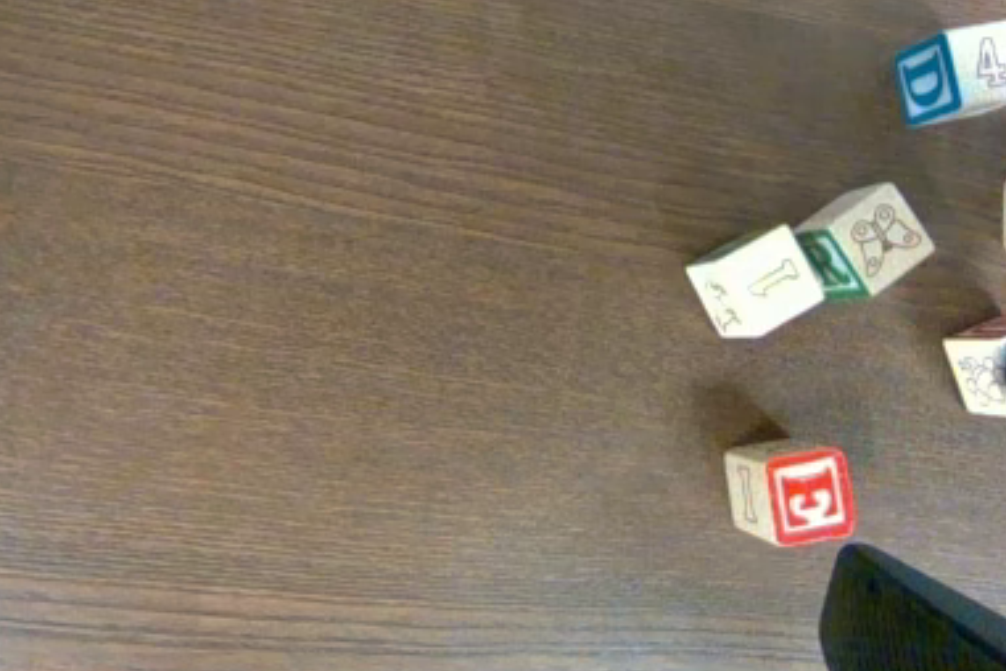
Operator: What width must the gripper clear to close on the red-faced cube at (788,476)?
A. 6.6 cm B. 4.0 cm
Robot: B
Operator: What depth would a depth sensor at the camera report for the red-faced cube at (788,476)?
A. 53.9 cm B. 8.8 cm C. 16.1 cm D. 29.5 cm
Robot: D
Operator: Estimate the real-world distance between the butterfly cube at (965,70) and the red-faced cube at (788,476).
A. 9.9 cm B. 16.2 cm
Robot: B
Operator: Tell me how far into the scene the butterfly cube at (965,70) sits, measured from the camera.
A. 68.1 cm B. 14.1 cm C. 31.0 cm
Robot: C
